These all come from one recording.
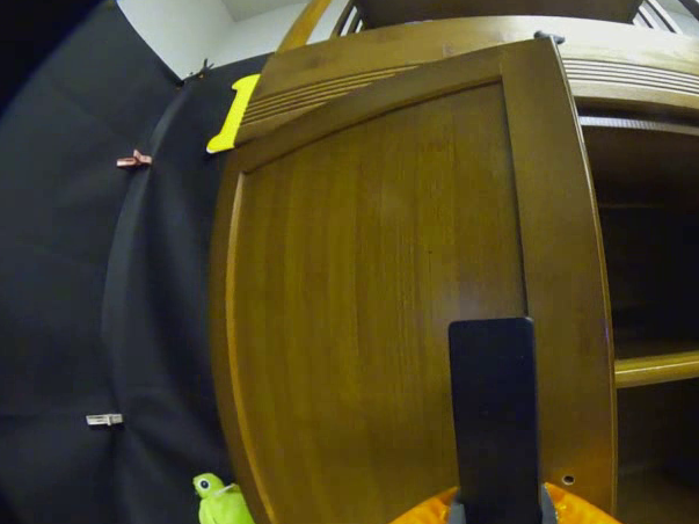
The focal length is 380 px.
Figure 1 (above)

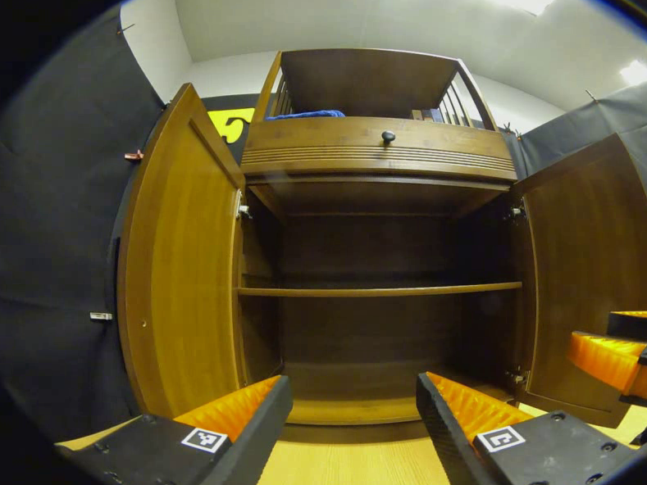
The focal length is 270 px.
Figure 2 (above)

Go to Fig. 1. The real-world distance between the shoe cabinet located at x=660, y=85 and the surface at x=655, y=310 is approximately 44.6cm.
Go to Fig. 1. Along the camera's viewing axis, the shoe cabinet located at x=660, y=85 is 20.7cm out.
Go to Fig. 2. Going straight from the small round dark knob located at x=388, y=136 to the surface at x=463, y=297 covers 57.2cm.
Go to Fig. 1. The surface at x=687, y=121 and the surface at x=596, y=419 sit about 29.7cm from each other.
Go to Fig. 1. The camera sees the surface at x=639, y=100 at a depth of 21.2cm.
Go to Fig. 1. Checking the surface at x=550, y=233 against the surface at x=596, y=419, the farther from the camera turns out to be the surface at x=550, y=233.
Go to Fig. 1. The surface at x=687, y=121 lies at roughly 20.0cm from the camera.
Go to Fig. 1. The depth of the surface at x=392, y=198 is 22.4cm.
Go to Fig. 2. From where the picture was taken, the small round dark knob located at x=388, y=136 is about 45.6cm away.
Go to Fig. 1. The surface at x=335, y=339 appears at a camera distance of 23.2cm.
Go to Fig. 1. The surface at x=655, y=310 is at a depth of 45.0cm.
